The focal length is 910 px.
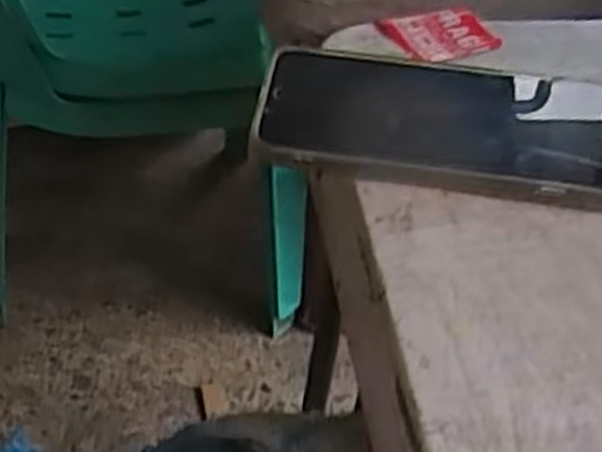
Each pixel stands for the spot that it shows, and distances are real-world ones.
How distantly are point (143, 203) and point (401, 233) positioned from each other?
110.5 cm

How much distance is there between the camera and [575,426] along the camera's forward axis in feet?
1.030

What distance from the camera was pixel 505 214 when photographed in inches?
15.24

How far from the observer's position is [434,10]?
0.502 metres

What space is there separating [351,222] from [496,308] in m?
0.072

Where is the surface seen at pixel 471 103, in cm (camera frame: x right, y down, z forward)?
(7.6, -5.5, 42.7)

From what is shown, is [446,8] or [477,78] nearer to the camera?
[477,78]

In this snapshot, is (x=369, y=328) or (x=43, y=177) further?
(x=43, y=177)

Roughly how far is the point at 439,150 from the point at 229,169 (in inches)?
41.66

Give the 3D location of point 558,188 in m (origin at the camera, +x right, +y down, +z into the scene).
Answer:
(0.105, -0.015, 0.393)

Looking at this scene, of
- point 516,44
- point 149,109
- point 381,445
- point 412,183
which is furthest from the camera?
point 149,109

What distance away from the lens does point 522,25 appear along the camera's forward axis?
1.633 ft

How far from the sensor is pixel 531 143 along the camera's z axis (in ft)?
1.343

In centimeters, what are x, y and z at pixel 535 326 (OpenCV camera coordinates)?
(8.4, 3.7, 34.3)

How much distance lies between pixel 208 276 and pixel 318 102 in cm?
100.3

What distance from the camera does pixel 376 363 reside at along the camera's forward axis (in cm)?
34.4

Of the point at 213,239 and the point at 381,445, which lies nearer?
the point at 381,445

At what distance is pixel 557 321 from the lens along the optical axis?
347 mm

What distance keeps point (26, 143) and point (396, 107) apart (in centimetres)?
113.8

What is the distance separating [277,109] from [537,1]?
0.194 m

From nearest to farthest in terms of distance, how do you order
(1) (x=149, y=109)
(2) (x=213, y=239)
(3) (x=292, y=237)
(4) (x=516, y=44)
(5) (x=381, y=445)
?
1. (5) (x=381, y=445)
2. (4) (x=516, y=44)
3. (1) (x=149, y=109)
4. (3) (x=292, y=237)
5. (2) (x=213, y=239)

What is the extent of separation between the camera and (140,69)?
36.85 inches

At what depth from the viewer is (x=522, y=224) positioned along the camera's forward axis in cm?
38.4
